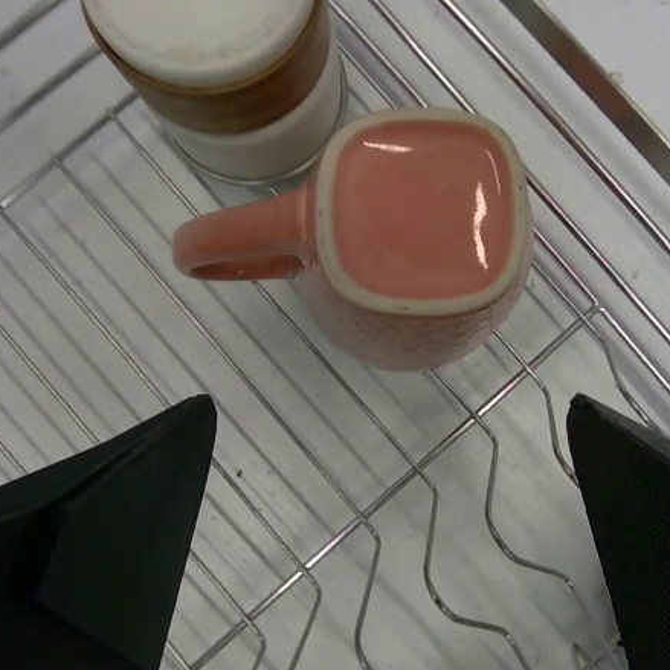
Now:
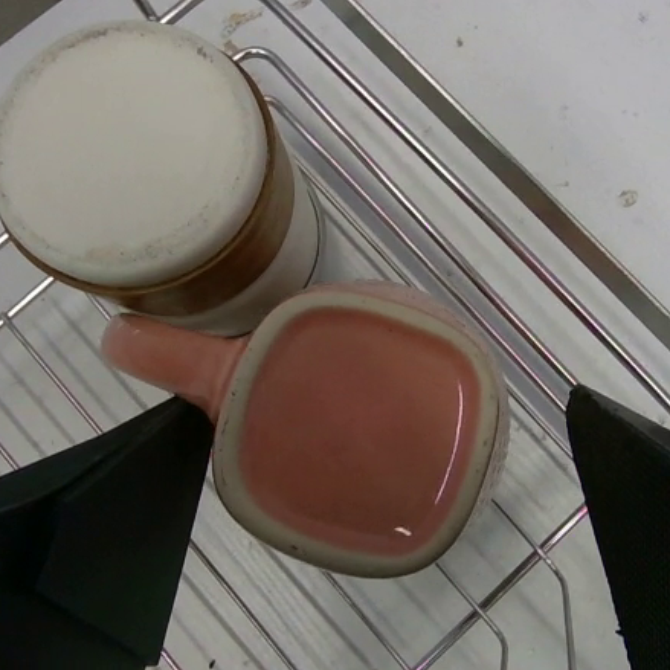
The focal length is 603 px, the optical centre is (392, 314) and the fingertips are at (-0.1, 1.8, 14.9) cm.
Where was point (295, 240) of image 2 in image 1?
[328, 79]
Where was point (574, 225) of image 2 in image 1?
[586, 57]
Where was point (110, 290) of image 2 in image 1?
[184, 90]
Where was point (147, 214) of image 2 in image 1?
[219, 20]
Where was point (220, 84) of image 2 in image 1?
out of view
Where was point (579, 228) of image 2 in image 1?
[590, 60]
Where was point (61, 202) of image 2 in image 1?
[146, 7]
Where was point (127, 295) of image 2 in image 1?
[198, 94]
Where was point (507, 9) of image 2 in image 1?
out of view
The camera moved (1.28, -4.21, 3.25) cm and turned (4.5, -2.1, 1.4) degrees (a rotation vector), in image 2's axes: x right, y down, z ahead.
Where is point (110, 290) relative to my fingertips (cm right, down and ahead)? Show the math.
Match in image 1: (184, 90)
Lens distortion: small
With the camera's turn undone = (184, 90) rotated by (-4.5, 2.1, -1.4) degrees = (209, 149)
Parallax in y = 149 − 290 = -141 px
Pixels from centre = 149 − 314 = -165 px
Depth = (focal length × move down − pixels from centre × move ahead) ÷ parallax = (603 × (-4.21) − (-165) × 3.25) ÷ (-141) = (-2538.63 − (-536.25)) ÷ (-141) = -2002.38 ÷ (-141) = 14.2 cm
Right of the camera = (x − centre x) × depth ÷ focal length = (110 − 392) × 14.2 ÷ 603 = -6.6 cm
Down from the camera = (y − centre y) × depth ÷ focal length = (290 − 314) × 14.2 ÷ 603 = -0.6 cm
From the fingertips = (right, down, depth) − fingertips = (-6.6, -0.6, 14.2) − (-0.1, 1.8, 14.9) = (-6.5, -2.4, -0.7) cm
If I closed now, would that point be between the fingertips? no
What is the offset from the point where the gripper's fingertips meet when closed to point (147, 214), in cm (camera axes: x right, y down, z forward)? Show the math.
Match in image 1: (219, 20)
Lens distortion: small
With the camera's turn undone = (219, 20) rotated by (-4.5, 2.1, -1.4) degrees = (242, 83)
Parallax in y = 83 − 214 = -131 px
Pixels from centre = 83 − 314 = -231 px
Depth = (focal length × move down − pixels from centre × move ahead) ÷ parallax = (603 × (-4.21) − (-231) × 3.25) ÷ (-131) = (-2538.63 − (-750.75)) ÷ (-131) = -1787.88 ÷ (-131) = 13.6 cm
Right of the camera = (x − centre x) × depth ÷ focal length = (147 − 392) × 13.6 ÷ 603 = -5.5 cm
Down from the camera = (y − centre y) × depth ÷ focal length = (214 − 314) × 13.6 ÷ 603 = -2.3 cm
From the fingertips = (right, down, depth) − fingertips = (-5.5, -2.3, 13.6) − (-0.1, 1.8, 14.9) = (-5.4, -4.1, -1.3) cm
If I closed now, would that point be between the fingertips? no
